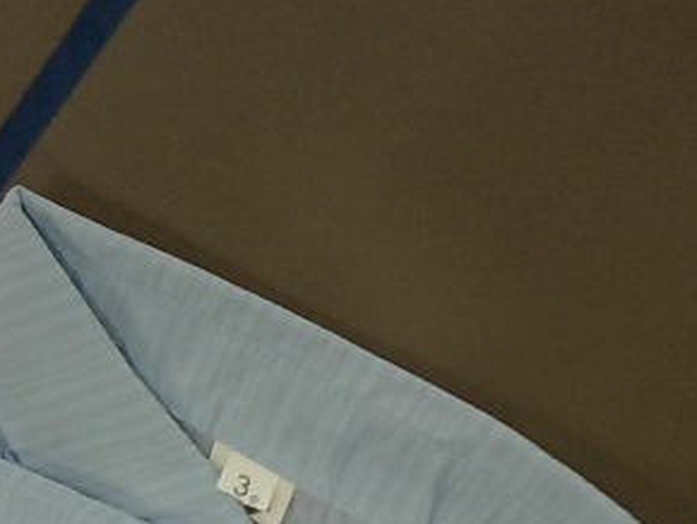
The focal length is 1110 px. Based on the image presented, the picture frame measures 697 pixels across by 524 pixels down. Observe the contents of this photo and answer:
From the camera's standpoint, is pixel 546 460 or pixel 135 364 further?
pixel 135 364

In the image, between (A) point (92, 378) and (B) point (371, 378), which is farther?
(A) point (92, 378)

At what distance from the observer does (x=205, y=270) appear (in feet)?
0.955

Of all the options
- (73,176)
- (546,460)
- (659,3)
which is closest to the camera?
(659,3)

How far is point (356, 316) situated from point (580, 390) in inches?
2.31

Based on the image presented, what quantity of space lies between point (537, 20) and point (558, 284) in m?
0.061

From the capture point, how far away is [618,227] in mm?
261

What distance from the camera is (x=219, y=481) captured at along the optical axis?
0.297m

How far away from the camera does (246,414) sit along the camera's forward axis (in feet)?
0.961

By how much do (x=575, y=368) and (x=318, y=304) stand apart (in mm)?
67

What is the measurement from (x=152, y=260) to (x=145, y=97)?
0.136 ft

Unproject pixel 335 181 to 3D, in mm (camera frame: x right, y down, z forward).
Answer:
(-3, -20, 278)

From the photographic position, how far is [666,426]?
0.865ft

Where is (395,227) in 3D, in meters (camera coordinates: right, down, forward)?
(0.012, -0.008, 0.275)

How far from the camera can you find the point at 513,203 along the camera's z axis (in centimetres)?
26.7

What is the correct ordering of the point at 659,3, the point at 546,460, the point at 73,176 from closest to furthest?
the point at 659,3
the point at 546,460
the point at 73,176

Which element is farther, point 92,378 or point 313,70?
point 92,378

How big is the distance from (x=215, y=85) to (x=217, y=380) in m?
0.076

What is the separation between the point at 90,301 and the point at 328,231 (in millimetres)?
70

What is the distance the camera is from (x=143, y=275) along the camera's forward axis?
0.296 metres

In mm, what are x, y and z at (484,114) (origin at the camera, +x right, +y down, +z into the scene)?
(32, -35, 266)

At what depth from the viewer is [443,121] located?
10.59 inches

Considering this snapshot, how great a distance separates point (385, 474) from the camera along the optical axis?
28.5cm
